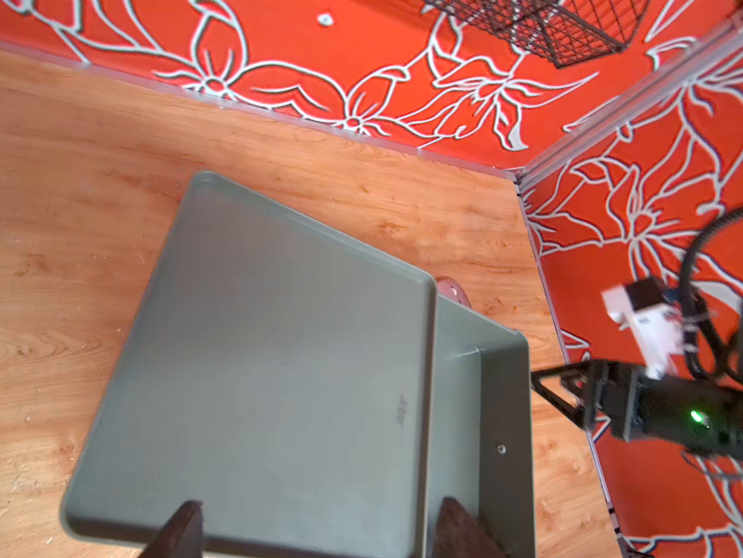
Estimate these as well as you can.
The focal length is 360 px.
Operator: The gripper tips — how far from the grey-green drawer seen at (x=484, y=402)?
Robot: Right now, the grey-green drawer seen at (x=484, y=402) is 32.0 cm from the gripper tips.
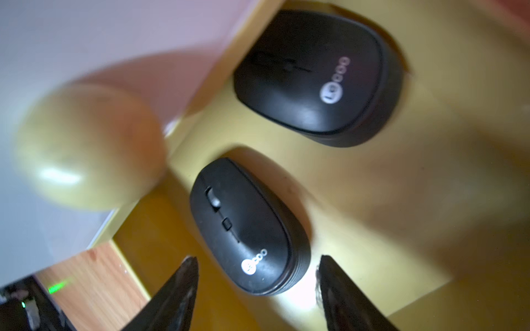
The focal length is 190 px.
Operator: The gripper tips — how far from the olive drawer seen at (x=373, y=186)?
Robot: Right now, the olive drawer seen at (x=373, y=186) is 8.3 cm from the gripper tips.
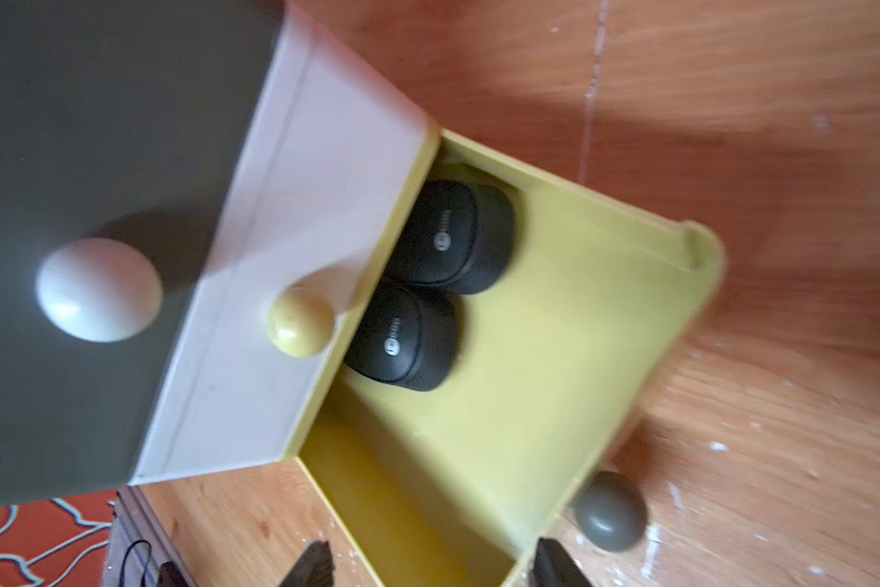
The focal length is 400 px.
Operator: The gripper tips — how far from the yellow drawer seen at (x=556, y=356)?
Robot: Right now, the yellow drawer seen at (x=556, y=356) is 13.3 cm from the gripper tips.
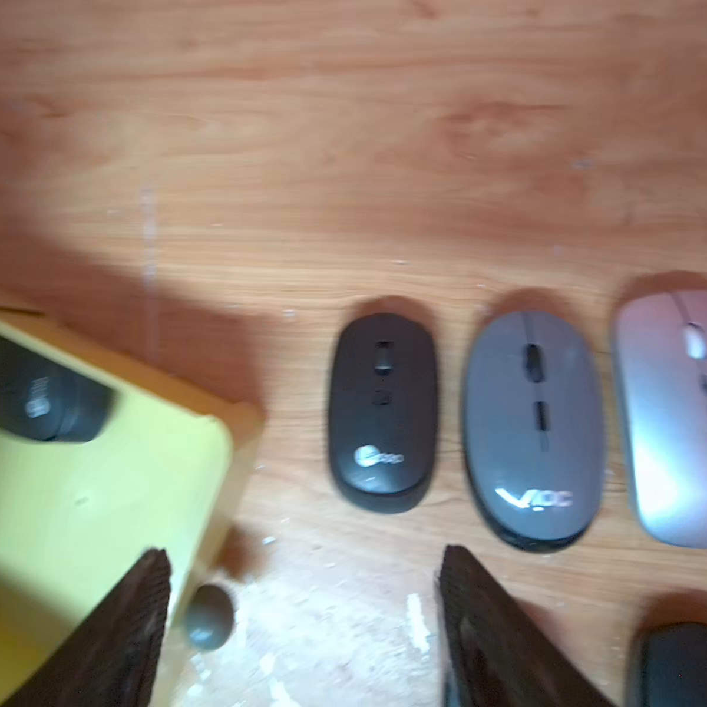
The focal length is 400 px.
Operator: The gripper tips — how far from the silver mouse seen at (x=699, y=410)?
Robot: Right now, the silver mouse seen at (x=699, y=410) is 19.0 cm from the gripper tips.
